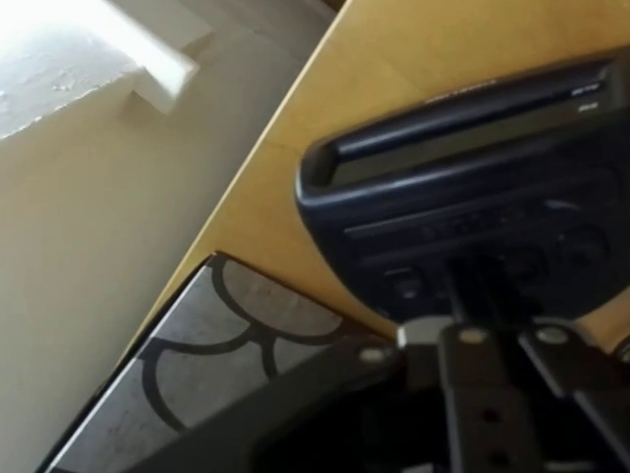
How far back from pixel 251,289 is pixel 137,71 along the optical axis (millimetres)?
295 mm

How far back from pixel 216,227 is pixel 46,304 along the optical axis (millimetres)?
162 mm

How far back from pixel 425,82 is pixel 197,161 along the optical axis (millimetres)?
384 mm

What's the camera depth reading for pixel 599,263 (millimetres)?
166 mm

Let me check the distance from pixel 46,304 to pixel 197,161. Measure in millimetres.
210 mm

